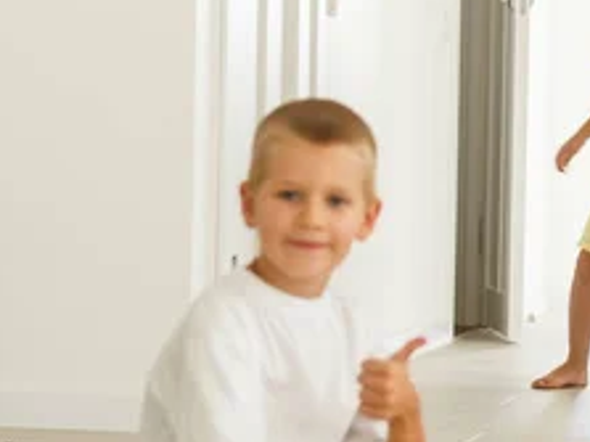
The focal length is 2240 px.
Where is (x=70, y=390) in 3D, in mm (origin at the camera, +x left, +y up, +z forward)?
(439, -331, 4441)

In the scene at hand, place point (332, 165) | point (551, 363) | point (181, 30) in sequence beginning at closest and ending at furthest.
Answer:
1. point (332, 165)
2. point (181, 30)
3. point (551, 363)

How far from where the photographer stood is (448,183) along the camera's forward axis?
6718mm

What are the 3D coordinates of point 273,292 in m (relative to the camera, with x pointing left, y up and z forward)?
(0.02, -0.08, 2.66)

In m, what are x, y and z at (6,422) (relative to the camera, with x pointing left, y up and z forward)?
(0.56, -0.39, 4.45)

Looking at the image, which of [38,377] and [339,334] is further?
[38,377]

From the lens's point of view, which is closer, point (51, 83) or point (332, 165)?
point (332, 165)

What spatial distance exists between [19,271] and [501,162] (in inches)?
110

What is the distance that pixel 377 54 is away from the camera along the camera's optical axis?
230 inches

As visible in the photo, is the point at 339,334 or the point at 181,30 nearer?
the point at 339,334

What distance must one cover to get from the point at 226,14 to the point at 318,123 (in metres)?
2.00

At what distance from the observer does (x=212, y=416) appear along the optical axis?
252 centimetres

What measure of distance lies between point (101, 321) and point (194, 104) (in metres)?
0.46

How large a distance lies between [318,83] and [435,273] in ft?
4.60

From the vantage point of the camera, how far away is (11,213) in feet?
14.6

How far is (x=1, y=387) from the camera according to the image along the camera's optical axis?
4471 millimetres

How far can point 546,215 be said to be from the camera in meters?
8.14

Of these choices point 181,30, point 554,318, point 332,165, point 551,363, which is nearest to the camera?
point 332,165

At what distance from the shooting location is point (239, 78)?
4728 mm

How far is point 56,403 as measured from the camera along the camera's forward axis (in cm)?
444

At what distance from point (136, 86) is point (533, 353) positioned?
2.28 m

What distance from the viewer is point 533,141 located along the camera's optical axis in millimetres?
7316

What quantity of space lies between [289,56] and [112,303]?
948 millimetres
